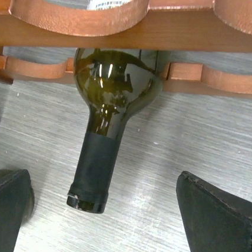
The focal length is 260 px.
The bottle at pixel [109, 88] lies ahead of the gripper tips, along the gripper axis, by 0.07 meters.
